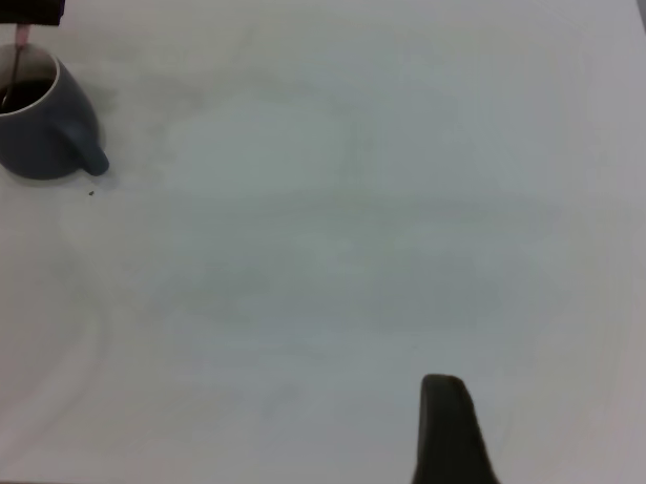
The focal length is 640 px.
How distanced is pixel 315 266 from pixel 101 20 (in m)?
0.342

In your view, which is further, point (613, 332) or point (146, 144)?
point (146, 144)

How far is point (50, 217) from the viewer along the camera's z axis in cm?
53.1

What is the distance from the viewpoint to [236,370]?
47.1cm

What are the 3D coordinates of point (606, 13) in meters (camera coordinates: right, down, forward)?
(0.280, -0.227, 0.639)

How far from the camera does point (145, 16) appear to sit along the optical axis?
2.094ft

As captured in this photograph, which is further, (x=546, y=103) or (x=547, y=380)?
(x=546, y=103)

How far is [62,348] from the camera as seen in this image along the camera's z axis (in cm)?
47.8

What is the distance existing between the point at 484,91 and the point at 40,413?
17.96 inches

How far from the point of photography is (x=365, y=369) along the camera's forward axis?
47.1 cm

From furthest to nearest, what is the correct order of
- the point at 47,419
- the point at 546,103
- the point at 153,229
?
the point at 546,103
the point at 153,229
the point at 47,419

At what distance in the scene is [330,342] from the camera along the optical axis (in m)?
0.480

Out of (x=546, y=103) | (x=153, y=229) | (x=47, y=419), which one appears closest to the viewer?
(x=47, y=419)

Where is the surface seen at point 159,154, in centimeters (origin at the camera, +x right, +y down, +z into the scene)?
(-14.3, -7.6, 56.0)

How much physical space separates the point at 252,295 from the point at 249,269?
0.91 inches

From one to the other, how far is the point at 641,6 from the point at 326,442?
1.775 feet

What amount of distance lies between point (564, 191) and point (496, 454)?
0.752ft

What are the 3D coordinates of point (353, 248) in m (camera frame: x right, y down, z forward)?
(0.025, 0.005, 0.518)

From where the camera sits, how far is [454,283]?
503 mm

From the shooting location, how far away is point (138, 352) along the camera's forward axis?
0.477 metres

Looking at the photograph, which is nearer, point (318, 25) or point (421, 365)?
point (421, 365)

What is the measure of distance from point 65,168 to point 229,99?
0.510ft

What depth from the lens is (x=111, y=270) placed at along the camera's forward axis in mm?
508
